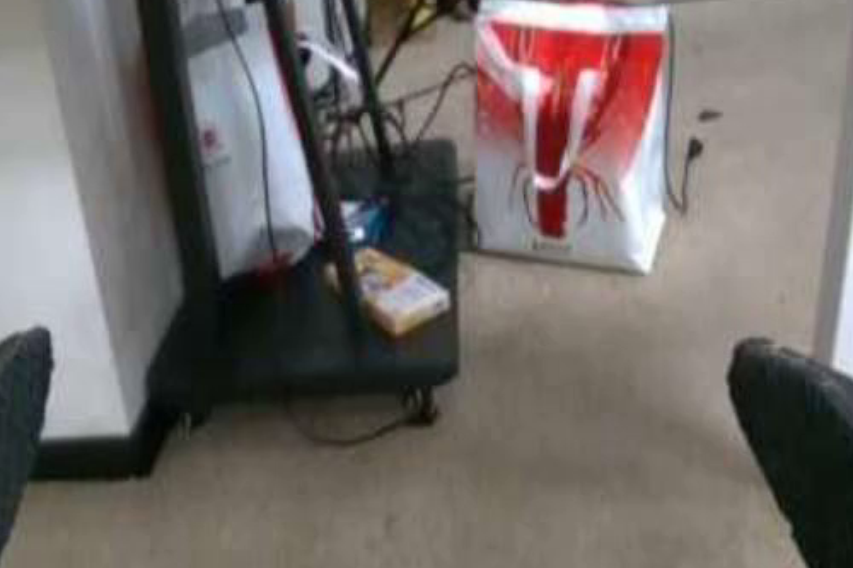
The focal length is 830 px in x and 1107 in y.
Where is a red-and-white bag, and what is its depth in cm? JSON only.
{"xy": [572, 72], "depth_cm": 120.5}
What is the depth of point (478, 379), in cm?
111.7
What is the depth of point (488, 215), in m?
1.35
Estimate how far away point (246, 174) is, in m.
1.13
